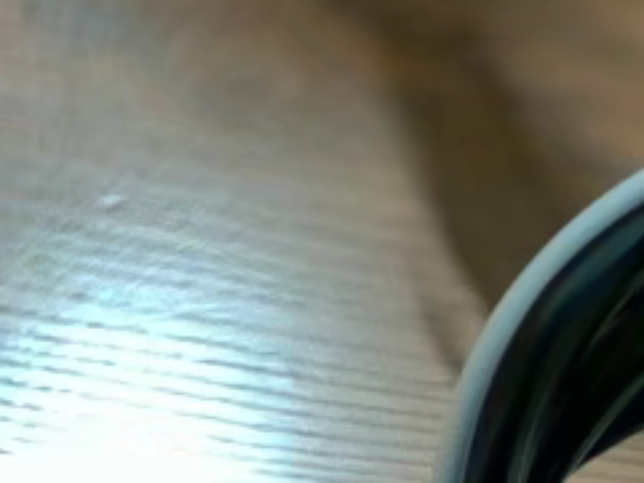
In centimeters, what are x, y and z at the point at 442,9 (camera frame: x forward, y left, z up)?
(16.0, -2.3, 4.3)

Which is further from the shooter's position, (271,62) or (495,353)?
(271,62)

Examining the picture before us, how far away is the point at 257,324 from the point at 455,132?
5.3 cm

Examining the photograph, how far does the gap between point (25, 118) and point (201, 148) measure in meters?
0.03

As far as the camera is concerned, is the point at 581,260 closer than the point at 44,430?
Yes

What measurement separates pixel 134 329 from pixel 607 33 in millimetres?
107

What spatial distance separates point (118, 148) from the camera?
161 millimetres

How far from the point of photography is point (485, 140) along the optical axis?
16.8 centimetres

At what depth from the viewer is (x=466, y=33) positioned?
162 mm

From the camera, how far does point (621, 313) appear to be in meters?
0.09

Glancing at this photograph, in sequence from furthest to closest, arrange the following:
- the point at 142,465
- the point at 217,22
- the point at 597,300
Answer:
the point at 142,465 → the point at 217,22 → the point at 597,300

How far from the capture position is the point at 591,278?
0.09 m

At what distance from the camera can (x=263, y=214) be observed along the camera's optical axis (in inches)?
6.57

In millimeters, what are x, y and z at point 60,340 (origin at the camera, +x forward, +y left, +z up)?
(169, 47, -18)

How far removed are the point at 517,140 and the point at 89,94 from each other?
79 millimetres

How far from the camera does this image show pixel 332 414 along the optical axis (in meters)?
0.18

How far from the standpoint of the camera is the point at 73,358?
17.0cm

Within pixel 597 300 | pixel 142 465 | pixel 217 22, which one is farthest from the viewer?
pixel 142 465

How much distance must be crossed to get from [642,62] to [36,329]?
12.7cm

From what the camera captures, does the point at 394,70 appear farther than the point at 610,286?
Yes

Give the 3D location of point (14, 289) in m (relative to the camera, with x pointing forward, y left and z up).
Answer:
(0.165, 0.054, -0.009)

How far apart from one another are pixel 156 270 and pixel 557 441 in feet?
0.32

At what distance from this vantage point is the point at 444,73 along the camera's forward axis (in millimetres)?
163
